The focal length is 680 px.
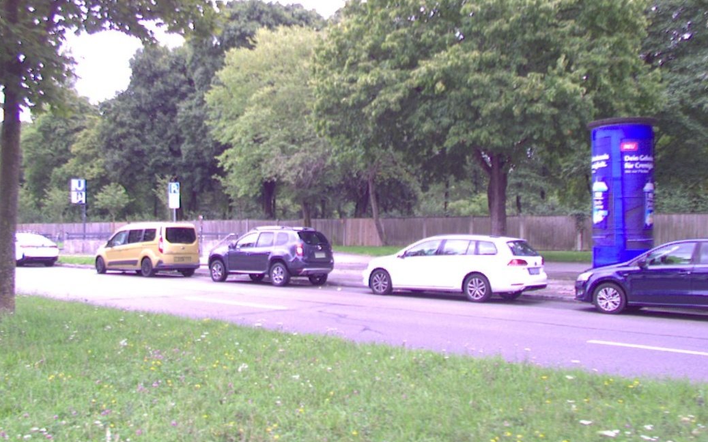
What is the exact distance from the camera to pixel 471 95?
1994 centimetres

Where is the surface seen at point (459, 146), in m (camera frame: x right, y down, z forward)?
(3.17, -2.20, 20.62)

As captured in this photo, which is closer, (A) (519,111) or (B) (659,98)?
(A) (519,111)

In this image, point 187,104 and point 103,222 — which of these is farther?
point 103,222

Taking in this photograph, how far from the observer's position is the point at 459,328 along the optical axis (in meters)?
10.6

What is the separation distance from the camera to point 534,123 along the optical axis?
20259mm

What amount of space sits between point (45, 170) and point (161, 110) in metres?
22.6

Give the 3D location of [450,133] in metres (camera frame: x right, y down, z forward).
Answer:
(2.89, -2.56, 20.42)

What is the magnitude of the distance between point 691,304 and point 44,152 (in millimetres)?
76043

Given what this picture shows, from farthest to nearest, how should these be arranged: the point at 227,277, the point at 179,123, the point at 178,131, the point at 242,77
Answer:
the point at 179,123
the point at 178,131
the point at 242,77
the point at 227,277

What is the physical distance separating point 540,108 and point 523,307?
21.8 feet

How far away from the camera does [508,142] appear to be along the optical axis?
20.7 m

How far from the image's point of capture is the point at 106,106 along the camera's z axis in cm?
6160

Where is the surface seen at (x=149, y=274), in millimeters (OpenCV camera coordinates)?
(-6815, 1738, 22542)

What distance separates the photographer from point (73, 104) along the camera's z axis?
9.58 m

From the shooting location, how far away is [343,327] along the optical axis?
1074 centimetres

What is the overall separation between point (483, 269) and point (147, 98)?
171 ft

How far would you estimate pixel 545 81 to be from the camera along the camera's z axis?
19.4 m

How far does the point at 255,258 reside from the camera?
19.6 m

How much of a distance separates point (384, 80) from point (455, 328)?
39.8 ft

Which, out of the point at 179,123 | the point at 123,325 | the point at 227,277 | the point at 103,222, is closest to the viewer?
the point at 123,325

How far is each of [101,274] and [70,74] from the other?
1793cm

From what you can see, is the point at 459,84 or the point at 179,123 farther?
the point at 179,123
